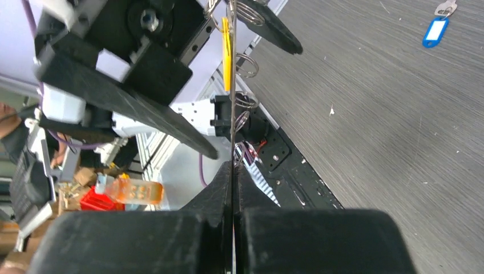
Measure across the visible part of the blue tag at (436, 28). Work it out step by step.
Physical size ~ 4.8 cm
Edge pixels: (427, 47), (442, 17)
Apparent size = sqrt((442 - 427)**2 + (47 - 17)**2) = 34 px
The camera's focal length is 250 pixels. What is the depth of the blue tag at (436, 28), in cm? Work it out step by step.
Distance = focal length * physical size / apparent size = 250 * 4.8 / 34 = 35.3 cm
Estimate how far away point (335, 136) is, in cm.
45.5
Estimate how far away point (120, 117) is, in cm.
45.9
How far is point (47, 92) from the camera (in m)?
0.357
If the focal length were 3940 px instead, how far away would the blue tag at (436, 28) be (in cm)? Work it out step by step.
Distance = focal length * physical size / apparent size = 3940 * 4.8 / 34 = 556.2 cm
